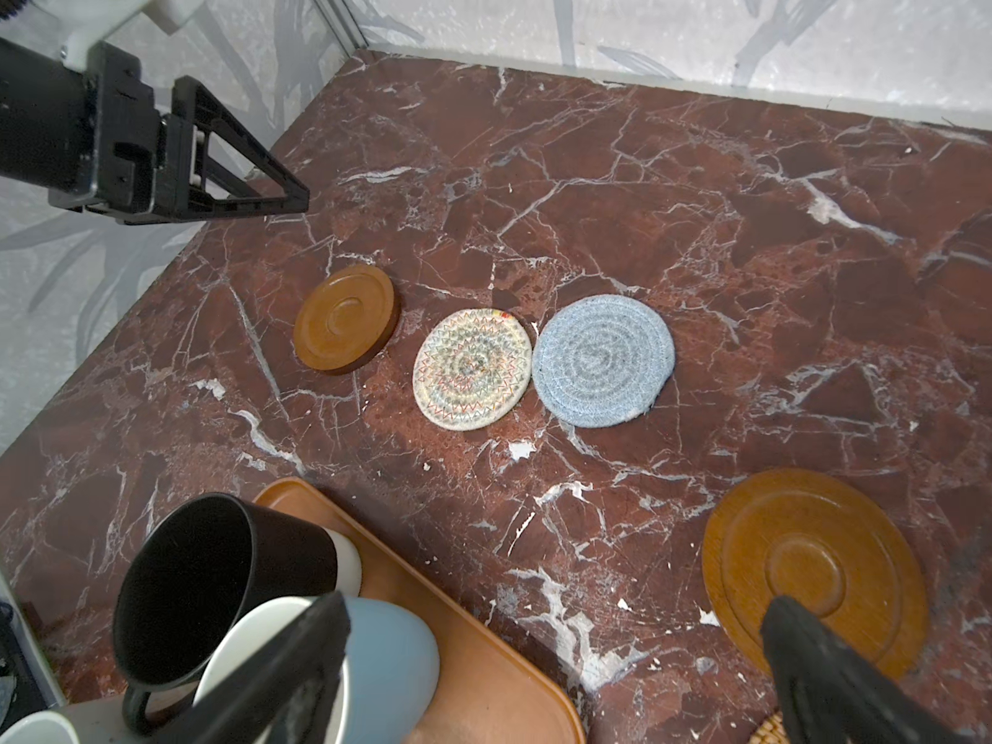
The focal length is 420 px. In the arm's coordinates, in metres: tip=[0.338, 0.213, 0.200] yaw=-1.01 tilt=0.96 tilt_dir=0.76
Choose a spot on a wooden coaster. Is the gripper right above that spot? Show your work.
Wooden coaster: at (797, 535)
Going straight down, the gripper lands at: (627, 604)
Error right in the picture ≈ 0.102 m
Error up in the picture ≈ 0.032 m
Picture right, in the arm's axes = (cos(yaw), sin(yaw)) = (cos(-1.01), sin(-1.01)) = (0.532, -0.847)
Picture up, in the arm's axes = (-sin(yaw), cos(yaw)) = (0.847, 0.532)
Move = error right × picture right + error up × picture up = 0.102 × (0.532, -0.847) + 0.032 × (0.847, 0.532) = (0.081, -0.069) m
Target = tip + move = (0.338, 0.213) + (0.081, -0.069) = (0.419, 0.144) m
Distance to move = √(0.081² + (-0.069)²) = 0.106 m
Lined up (within 0.02 m)? 0.106 ≥ 0.02, so no
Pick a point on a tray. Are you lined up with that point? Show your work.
Tray: at (496, 704)
Going straight down, the gripper lands at: (627, 604)
Error right in the picture ≈ -0.083 m
Error up in the picture ≈ -0.049 m
Picture right, in the arm's axes = (cos(yaw), sin(yaw)) = (cos(-1.01), sin(-1.01)) = (0.532, -0.847)
Picture up, in the arm's axes = (-sin(yaw), cos(yaw)) = (0.847, 0.532)
Move = error right × picture right + error up × picture up = -0.083 × (0.532, -0.847) + (-0.049) × (0.847, 0.532) = (-0.086, 0.044) m
Target = tip + move = (0.338, 0.213) + (-0.086, 0.044) = (0.252, 0.257) m
Distance to move = √((-0.086)² + 0.044²) = 0.097 m
Lined up (within 0.02 m)? 0.097 ≥ 0.02, so no
